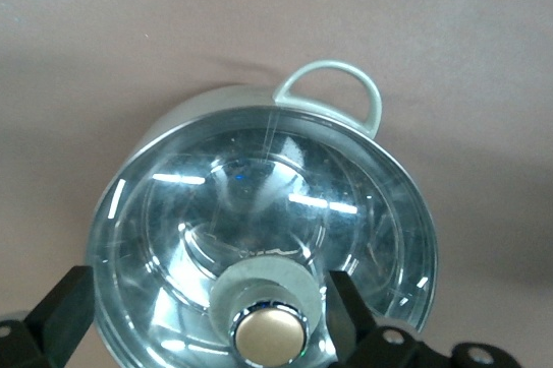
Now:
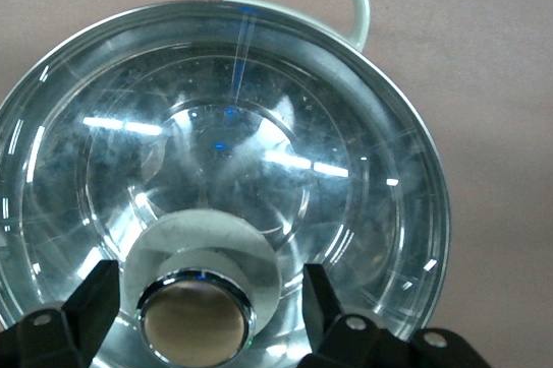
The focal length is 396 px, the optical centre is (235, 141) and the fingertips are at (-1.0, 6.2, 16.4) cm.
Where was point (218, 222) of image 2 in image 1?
[279, 264]
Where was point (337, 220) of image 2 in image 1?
[349, 244]
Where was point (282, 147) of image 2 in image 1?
[304, 191]
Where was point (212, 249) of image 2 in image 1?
[275, 283]
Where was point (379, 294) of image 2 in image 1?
[385, 307]
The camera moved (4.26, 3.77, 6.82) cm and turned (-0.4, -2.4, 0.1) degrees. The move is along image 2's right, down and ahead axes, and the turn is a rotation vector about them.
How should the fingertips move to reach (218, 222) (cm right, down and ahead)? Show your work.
Same point in image 1: (279, 264)
Lens distortion: small
With the camera's turn undone = (279, 264) rotated by (0.4, 2.4, -0.1) degrees = (296, 262)
Shift in x = 296 - 218 = 78 px
Pixels from centre = 296 - 235 = 61 px
Depth = (focal length · move right - pixels from centre · move ahead) / shift = (396 · 4.26 - 61 · 6.82) / 78 = (1686.96 - 416.02) / 78 = 1270.94 / 78 = 16.3 cm
Right of the camera = (x - centre x) · depth / focal length = (218 - 235) · 16.3 / 396 = -0.7 cm
Down from the camera = (y - centre y) · depth / focal length = (222 - 141) · 16.3 / 396 = 3.3 cm
Offset = (right, down, depth) - fingertips = (-0.7, 3.3, 16.3) - (-1.0, 6.2, 16.4) = (0.3, -2.9, -0.1) cm
Between the fingers? no
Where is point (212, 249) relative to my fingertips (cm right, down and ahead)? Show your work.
Same point in image 1: (275, 283)
Lens distortion: small
With the camera's turn undone = (275, 283) rotated by (0.4, 2.4, -0.1) degrees = (292, 281)
Shift in x = 292 - 212 = 80 px
Pixels from centre = 292 - 235 = 57 px
Depth = (focal length · move right - pixels from centre · move ahead) / shift = (396 · 4.26 - 57 · 6.82) / 80 = (1686.96 - 388.74) / 80 = 1298.22 / 80 = 16.2 cm
Right of the camera = (x - centre x) · depth / focal length = (212 - 235) · 16.2 / 396 = -0.9 cm
Down from the camera = (y - centre y) · depth / focal length = (249 - 141) · 16.2 / 396 = 4.4 cm
Offset = (right, down, depth) - fingertips = (-0.9, 4.4, 16.2) - (-1.0, 6.2, 16.4) = (0.1, -1.8, -0.2) cm
Between the fingers? maybe
